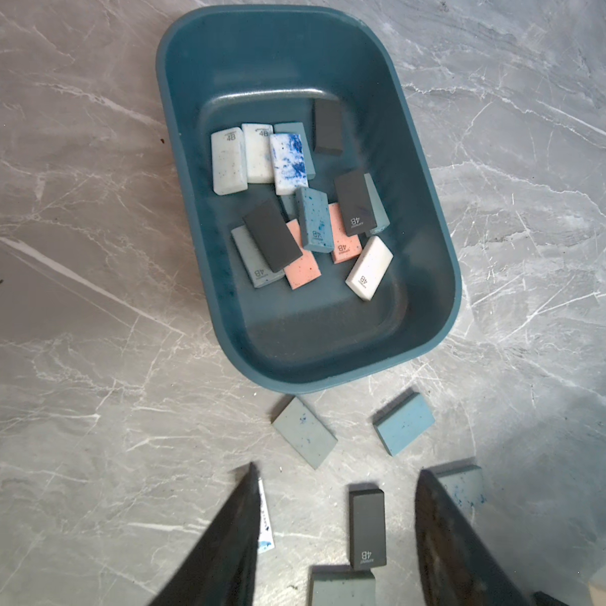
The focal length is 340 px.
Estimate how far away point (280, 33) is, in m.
0.251
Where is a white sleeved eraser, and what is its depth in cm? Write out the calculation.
Pixel: (255, 131)
Opposite edges: (256, 124), (258, 183)
Apparent span = sqrt((258 - 256)^2 + (183 - 124)^2) = 59 px
True span: about 4.7 cm
Depth = focal length * true span / apparent span = 340 * 4.7 / 59 = 27.1 cm
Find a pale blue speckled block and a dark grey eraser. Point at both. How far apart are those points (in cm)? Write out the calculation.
Pale blue speckled block: pixel (410, 419), depth: about 26.4 cm
Dark grey eraser: pixel (265, 223), depth: about 24.7 cm
Offset across the image: about 17.6 cm
Depth offset = 26.4 - 24.7 = 1.7 cm
Straight-line distance = sqrt(offset across the image^2 + depth offset^2) = sqrt(17.6^2 + 1.7^2) = 17.7 cm
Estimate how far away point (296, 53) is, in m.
0.270
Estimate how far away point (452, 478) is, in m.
0.264
